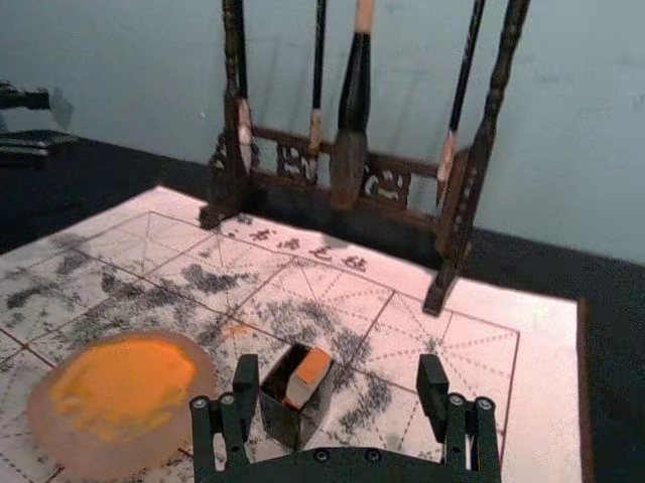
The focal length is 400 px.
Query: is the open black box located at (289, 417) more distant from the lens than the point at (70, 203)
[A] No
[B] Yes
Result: [A]
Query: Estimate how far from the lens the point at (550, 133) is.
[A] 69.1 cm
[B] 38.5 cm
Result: [B]
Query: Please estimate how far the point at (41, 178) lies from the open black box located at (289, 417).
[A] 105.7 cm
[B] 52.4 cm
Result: [B]
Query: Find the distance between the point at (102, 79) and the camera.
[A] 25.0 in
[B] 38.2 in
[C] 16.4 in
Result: [A]
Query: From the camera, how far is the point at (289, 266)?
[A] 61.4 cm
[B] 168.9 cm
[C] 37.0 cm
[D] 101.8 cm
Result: [C]
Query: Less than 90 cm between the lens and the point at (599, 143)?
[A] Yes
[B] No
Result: [A]
